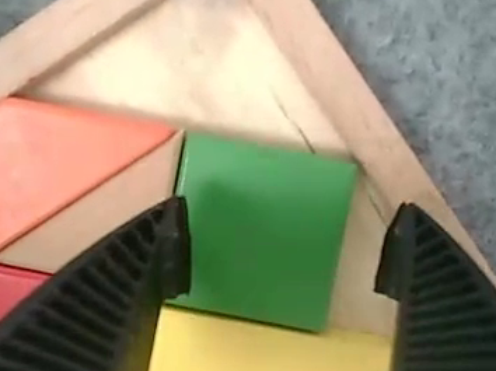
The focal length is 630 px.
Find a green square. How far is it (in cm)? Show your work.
Position in the image: (264, 228)
Opposite edges: (241, 318), (273, 146)
Size in the image = sqrt((273 - 241)^2 + (318 - 146)^2) = 175 px
Actual size ≈ 4.1 cm
Distance from the camera = focal length * actual size / size in the image = 630 * 4.1 / 175 = 14.8 cm
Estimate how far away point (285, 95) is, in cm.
15.3
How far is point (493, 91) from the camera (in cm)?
15.6
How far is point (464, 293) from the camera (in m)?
0.10
